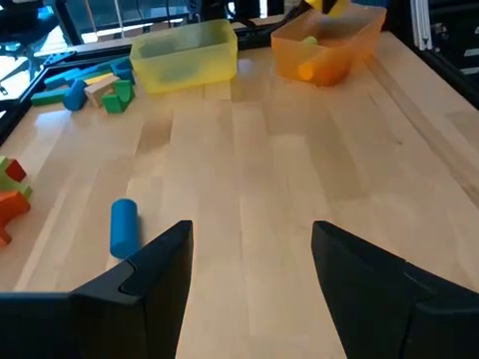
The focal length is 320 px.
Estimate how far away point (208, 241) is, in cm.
33.3
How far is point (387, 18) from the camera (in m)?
0.630
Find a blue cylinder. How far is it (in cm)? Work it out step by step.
Pixel: (124, 230)
Endpoints: (111, 228), (138, 228)
Span in pixels = 138 - 111 = 27 px
Physical span ≈ 2.7 cm
Depth = focal length * physical span / span in pixels = 320 * 2.7 / 27 = 32.0 cm
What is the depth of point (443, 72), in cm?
50.3
